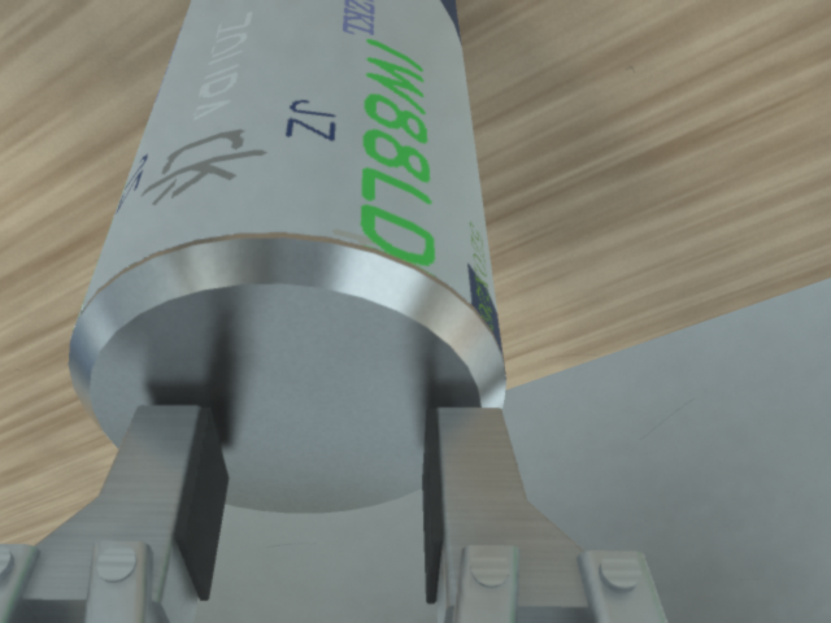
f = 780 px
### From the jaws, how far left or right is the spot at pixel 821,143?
Right by 5.3 inches

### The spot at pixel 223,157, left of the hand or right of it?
Left

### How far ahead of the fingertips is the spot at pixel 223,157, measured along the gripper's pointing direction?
Approx. 0.9 inches

